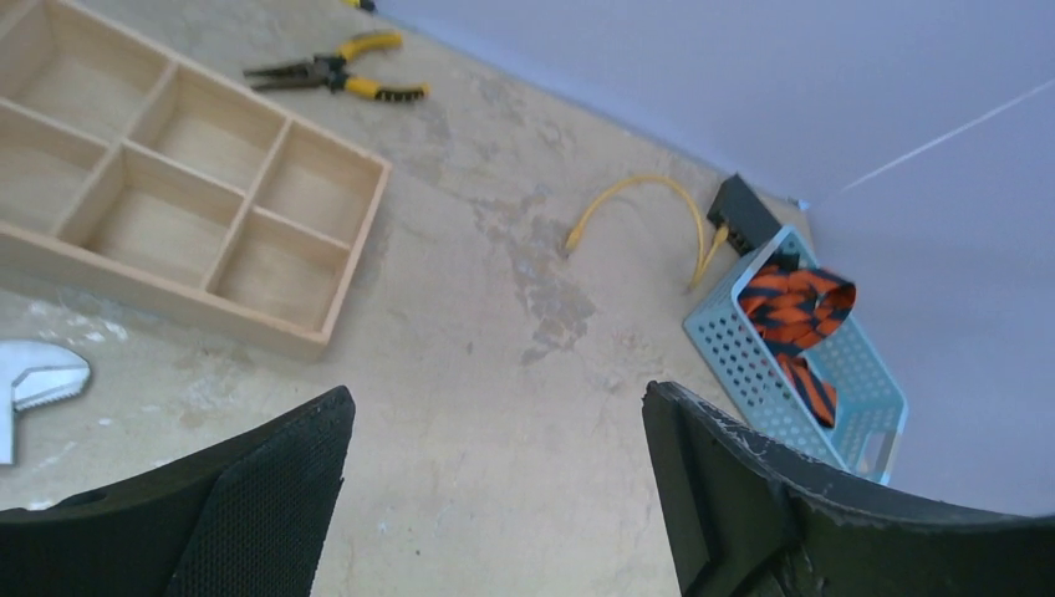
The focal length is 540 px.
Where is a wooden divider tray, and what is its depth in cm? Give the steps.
Position in the image: (188, 204)
Opposite edges: (123, 301), (201, 67)
Apparent span = √((201 − 123)² + (301 − 67)²) = 247 px
Physical span ≈ 16.5 cm
Distance = focal length × physical span / apparent span = 540 × 16.5 / 247 = 36.1 cm
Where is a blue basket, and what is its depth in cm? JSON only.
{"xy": [855, 447], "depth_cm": 67.5}
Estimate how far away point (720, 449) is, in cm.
10.3
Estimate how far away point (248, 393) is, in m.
0.360
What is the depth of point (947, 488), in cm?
69.8
